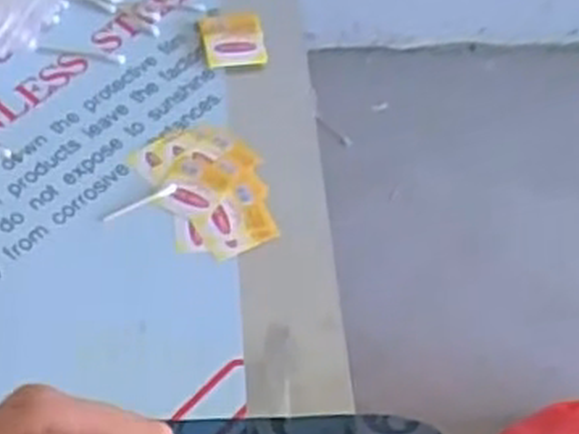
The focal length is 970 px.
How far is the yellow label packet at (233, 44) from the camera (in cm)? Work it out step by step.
Endpoints: (200, 39), (264, 39)
True size ~ 4.4 cm
Size in pixels = 264 - 200 = 64 px
Distance from the camera = focal length * true size / size in pixels = 970 * 4.4 / 64 = 66.7 cm
